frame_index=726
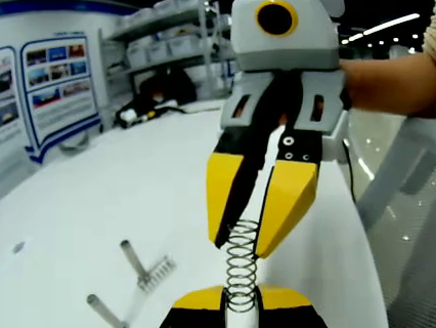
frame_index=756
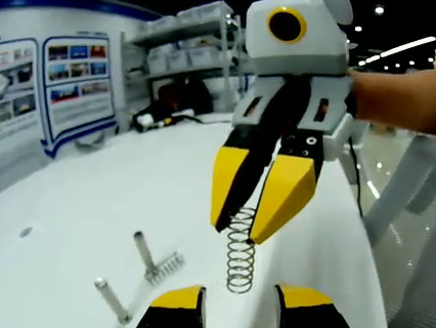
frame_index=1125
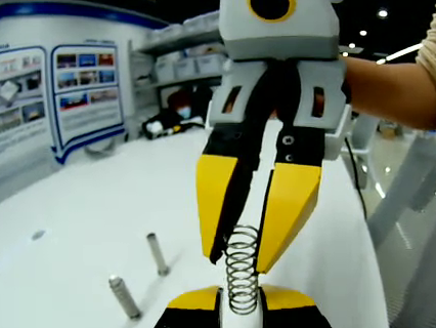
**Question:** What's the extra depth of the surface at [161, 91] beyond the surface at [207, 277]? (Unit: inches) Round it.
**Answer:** 115 inches

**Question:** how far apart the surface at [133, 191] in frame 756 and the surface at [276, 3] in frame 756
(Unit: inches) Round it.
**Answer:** 17 inches

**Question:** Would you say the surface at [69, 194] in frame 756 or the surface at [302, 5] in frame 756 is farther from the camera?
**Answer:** The surface at [69, 194] in frame 756

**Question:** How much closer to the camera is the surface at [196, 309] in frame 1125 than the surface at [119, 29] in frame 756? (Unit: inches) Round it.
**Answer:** 88 inches

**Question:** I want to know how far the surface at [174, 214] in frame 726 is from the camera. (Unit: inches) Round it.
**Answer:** 13 inches

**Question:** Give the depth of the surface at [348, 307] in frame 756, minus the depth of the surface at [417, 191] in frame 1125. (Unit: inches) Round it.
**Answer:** -2 inches

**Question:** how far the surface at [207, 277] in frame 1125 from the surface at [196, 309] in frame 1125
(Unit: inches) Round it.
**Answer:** 7 inches

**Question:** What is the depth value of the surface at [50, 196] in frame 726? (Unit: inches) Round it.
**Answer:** 19 inches

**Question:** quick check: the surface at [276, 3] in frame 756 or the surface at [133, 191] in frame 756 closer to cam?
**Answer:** The surface at [276, 3] in frame 756

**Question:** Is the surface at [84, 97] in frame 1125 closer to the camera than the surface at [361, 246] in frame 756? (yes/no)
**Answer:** No

